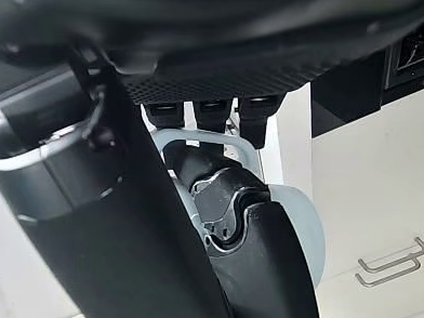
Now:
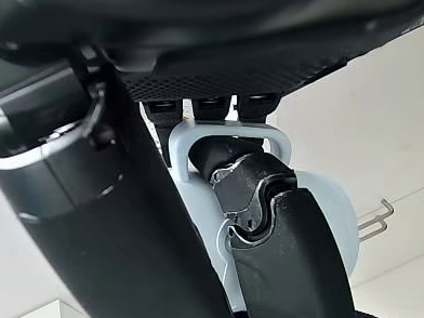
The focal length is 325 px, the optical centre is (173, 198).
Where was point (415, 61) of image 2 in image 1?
out of view
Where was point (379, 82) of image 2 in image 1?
[411, 123]
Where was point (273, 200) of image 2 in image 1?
moved
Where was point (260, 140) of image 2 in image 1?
moved
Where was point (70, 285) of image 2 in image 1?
on the gripper
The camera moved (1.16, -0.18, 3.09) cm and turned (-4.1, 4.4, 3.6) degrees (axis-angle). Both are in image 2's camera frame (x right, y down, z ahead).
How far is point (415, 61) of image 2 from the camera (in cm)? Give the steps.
Match in image 1: out of view, so can't triangulate
Estimated depth ≈ 43.0 cm
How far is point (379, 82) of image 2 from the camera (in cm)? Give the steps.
Match in image 1: (411, 123)
Lens distortion: small
With the camera's turn undone = (411, 123) rotated by (4.1, -4.4, -3.6) degrees = (373, 89)
Parallax in y = 89 − 82 = 7 px, too small to triangulate
Estimated depth ≈ 43.7 cm
